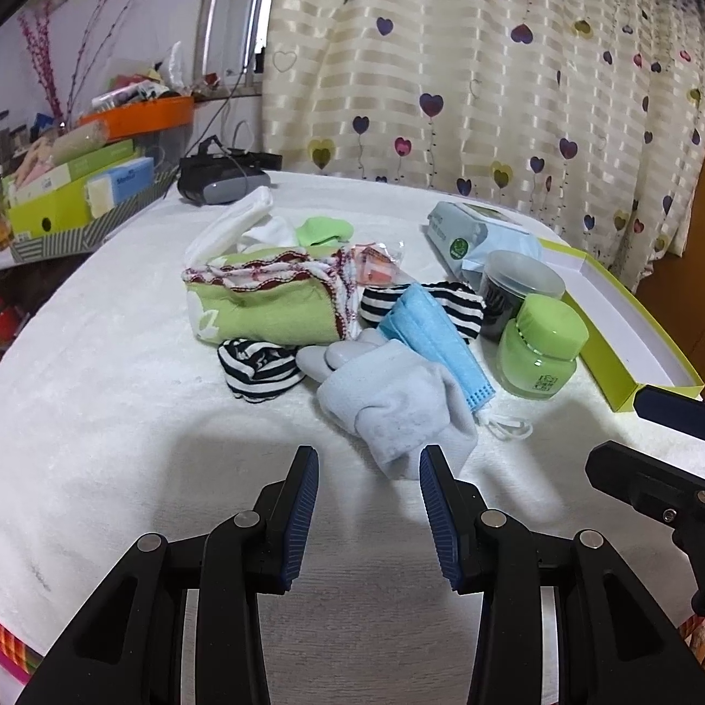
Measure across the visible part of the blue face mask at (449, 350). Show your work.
Physical size ≈ 7.9 cm
Edges: (394, 302), (494, 390)
Size in the image = √((494 − 394)² + (390 − 302)²) = 133 px
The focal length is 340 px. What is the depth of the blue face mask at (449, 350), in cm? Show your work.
Depth = focal length × physical size ÷ size in the image = 340 × 7.9 ÷ 133 = 20.2 cm
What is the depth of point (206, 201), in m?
0.40
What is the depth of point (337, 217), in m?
0.41
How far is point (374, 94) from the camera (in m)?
0.56
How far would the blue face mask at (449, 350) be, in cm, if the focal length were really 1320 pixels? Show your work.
Depth = focal length × physical size ÷ size in the image = 1320 × 7.9 ÷ 133 = 78.4 cm
